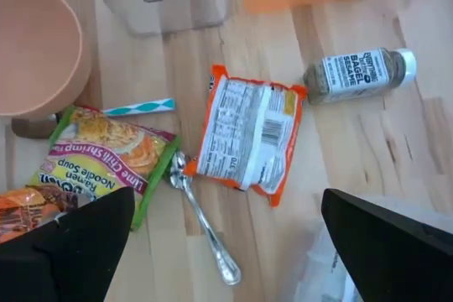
Prompt: Which way, rightward or leftward in the camera's view, must the orange food packet at (246, 133) be slid to knock into the green ramen packet at (103, 164)?
Response: leftward

Prompt: Suppose the image were accidentally flipped horizontally. Would the green ramen packet at (103, 164) then show up to the right or left of the seasoning bottle at (359, 75)?
Response: right

Prompt: If the photo were cut vertically halfway between the orange food packet at (246, 133) and the seasoning bottle at (359, 75), would the seasoning bottle at (359, 75) be on the left or right piece?
Response: right

